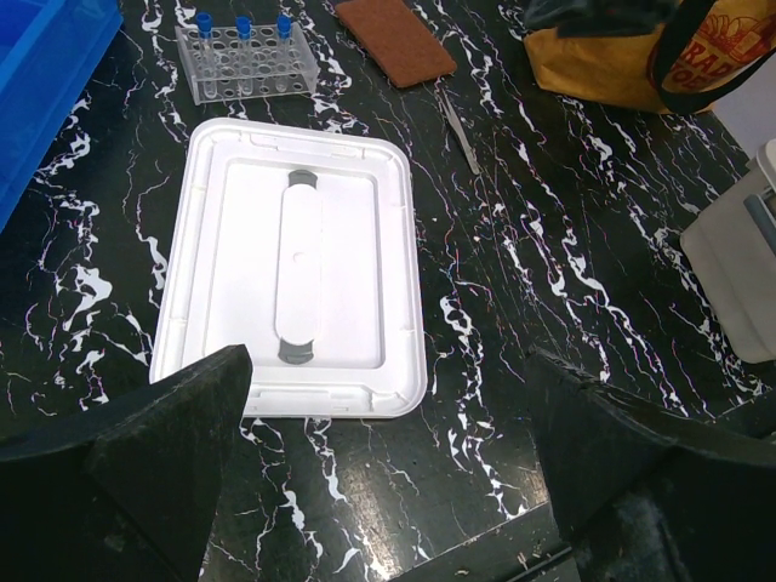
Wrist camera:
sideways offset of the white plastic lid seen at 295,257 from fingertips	Left by 8.7cm.
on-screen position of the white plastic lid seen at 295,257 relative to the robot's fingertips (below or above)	Above.
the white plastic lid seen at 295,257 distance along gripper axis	22.7cm.
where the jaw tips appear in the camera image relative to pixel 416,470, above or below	Above.
